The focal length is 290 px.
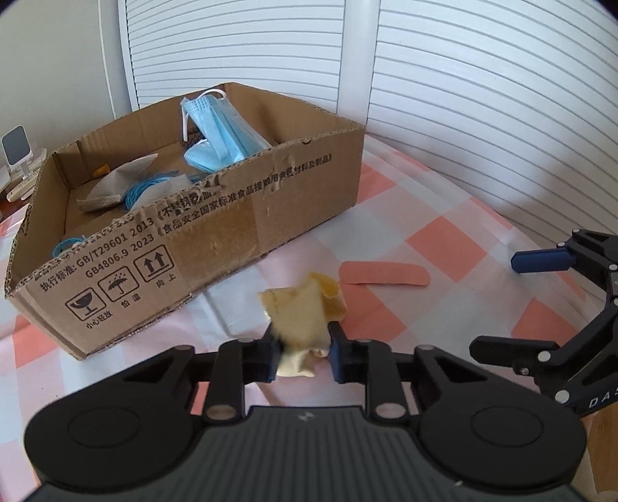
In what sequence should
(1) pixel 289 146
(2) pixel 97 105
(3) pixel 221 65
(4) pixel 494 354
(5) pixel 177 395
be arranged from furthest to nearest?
(2) pixel 97 105
(3) pixel 221 65
(1) pixel 289 146
(4) pixel 494 354
(5) pixel 177 395

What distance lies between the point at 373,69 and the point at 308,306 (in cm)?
37.2

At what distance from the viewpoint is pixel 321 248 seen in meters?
0.219

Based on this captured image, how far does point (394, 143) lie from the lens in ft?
1.330

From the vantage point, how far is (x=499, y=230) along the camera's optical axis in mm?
237

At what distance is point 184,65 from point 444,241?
690mm

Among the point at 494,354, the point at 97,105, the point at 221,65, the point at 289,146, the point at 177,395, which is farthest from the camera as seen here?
the point at 97,105

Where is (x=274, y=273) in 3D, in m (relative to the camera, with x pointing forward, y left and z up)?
(0.202, 0.022, -0.010)

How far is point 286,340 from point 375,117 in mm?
386

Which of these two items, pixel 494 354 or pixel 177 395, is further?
pixel 494 354

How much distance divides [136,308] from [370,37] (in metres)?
0.420

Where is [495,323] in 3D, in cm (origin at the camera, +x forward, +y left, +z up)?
(17.0, -13.6, -4.6)

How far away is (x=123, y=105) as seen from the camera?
710 mm

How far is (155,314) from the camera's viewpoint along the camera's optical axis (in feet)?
0.547

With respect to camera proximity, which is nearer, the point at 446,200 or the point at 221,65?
the point at 446,200

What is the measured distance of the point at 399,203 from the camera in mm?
259

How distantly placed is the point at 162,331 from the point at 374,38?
42.4 cm

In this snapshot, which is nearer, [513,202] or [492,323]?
[492,323]

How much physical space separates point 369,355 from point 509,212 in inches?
16.23

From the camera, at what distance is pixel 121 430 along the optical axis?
0.045m

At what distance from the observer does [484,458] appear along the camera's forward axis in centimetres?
3.8

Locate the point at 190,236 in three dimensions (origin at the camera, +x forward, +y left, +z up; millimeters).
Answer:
(152, 65, 13)

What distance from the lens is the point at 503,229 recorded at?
239 mm
